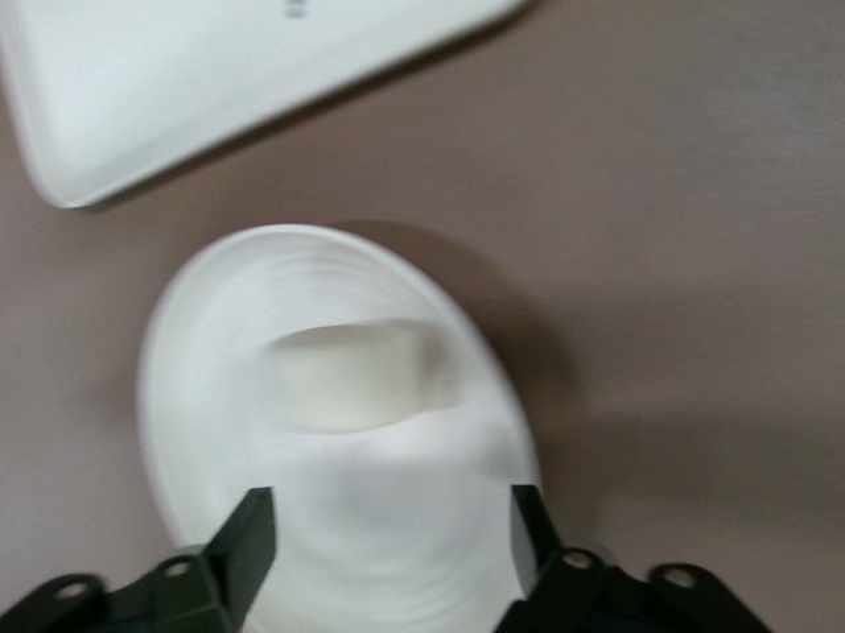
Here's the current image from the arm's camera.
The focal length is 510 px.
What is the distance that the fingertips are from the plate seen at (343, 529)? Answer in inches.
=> ~3.4 inches
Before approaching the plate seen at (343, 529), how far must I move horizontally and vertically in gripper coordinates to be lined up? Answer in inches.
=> left: 1.1 inches, then down: 1.8 inches
